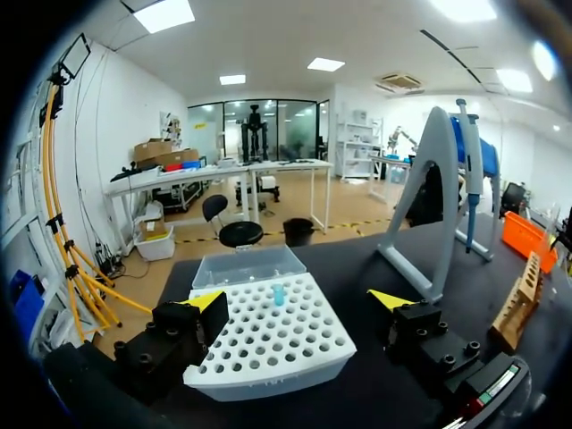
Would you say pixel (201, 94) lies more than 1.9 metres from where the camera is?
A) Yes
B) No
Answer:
A
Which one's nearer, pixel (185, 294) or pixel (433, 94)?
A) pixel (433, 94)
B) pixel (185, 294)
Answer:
B
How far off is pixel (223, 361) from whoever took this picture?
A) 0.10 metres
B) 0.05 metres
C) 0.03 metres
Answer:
A
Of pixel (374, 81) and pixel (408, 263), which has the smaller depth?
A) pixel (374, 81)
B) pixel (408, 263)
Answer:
B
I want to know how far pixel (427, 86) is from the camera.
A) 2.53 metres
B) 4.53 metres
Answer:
A
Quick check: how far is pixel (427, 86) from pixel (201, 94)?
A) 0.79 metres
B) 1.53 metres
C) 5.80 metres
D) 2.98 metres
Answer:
C
